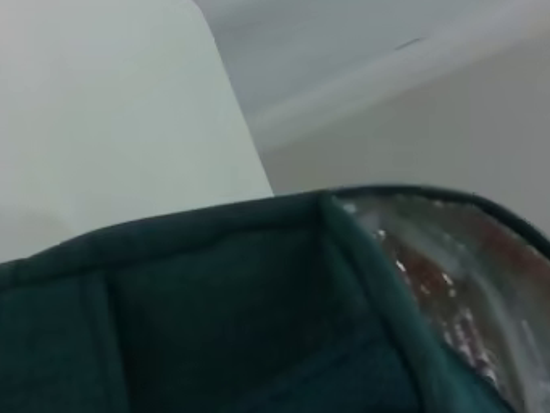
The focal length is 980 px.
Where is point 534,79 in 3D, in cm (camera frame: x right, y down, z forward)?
(38.3, -18.8, 150.1)

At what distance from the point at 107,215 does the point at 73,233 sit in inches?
1.78

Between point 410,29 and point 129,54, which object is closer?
point 129,54

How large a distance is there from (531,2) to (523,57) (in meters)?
0.240

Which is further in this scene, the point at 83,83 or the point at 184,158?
the point at 184,158

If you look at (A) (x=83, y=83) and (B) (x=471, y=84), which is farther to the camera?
(B) (x=471, y=84)

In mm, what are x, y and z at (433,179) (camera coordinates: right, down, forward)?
(243, -41, 1544)

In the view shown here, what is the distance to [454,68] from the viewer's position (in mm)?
1505

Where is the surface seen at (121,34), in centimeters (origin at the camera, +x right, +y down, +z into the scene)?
(-9.6, -10.8, 61.3)

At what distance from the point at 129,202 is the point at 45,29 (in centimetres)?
9.9

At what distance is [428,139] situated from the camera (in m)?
1.539

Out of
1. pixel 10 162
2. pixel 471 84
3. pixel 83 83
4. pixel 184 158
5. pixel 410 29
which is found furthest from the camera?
pixel 471 84

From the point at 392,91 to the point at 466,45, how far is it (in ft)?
0.502

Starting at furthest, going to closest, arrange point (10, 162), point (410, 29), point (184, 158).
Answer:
point (410, 29) > point (184, 158) > point (10, 162)

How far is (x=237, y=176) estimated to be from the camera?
2.449 ft

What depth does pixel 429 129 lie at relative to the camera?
1.537 meters

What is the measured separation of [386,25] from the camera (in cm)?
110.6

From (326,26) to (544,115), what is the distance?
0.588 meters

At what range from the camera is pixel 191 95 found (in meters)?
0.712

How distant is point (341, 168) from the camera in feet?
5.142

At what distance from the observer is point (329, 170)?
1.571 metres

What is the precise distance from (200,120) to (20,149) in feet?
0.972

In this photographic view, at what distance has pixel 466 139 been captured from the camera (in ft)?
5.017
